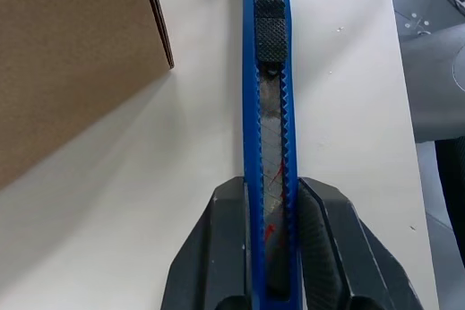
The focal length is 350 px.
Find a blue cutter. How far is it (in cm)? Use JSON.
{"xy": [266, 142], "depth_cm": 10.3}
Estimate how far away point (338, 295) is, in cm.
6.2
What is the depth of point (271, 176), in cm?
10.0
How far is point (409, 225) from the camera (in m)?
0.119
